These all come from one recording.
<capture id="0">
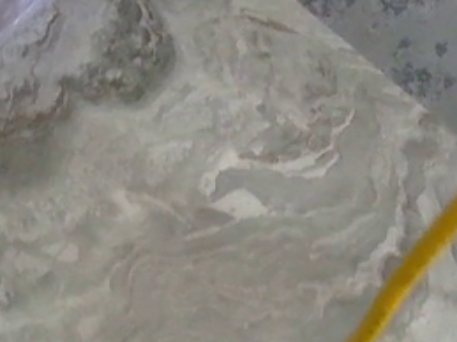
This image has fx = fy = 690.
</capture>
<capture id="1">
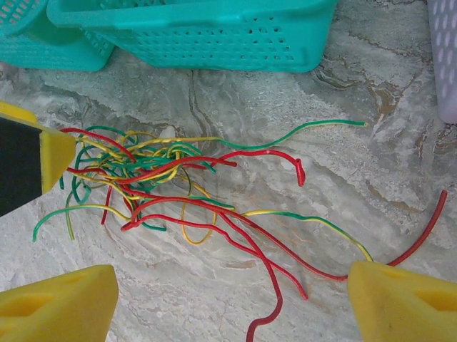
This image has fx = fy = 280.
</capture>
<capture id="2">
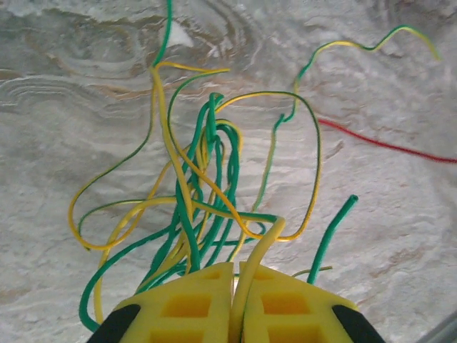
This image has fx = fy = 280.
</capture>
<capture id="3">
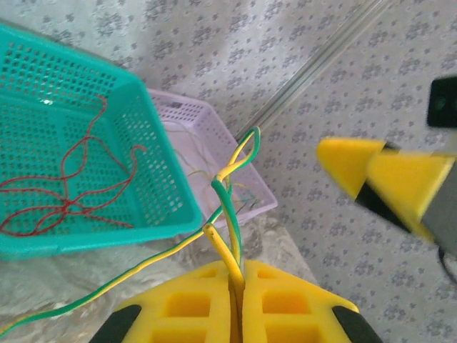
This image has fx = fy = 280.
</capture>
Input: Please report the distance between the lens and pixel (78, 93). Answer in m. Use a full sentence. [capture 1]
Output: Pixel (78, 93) appears at a camera distance of 0.361 meters.
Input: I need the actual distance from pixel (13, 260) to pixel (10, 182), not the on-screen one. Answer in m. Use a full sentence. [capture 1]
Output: From pixel (13, 260) to pixel (10, 182) it is 0.230 meters.
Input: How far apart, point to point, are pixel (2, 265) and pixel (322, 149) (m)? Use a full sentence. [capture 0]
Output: Measured point to point, pixel (2, 265) and pixel (322, 149) are 0.230 meters apart.
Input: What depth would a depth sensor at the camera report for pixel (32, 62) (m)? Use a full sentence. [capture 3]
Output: The camera is separated from pixel (32, 62) by 0.440 meters.
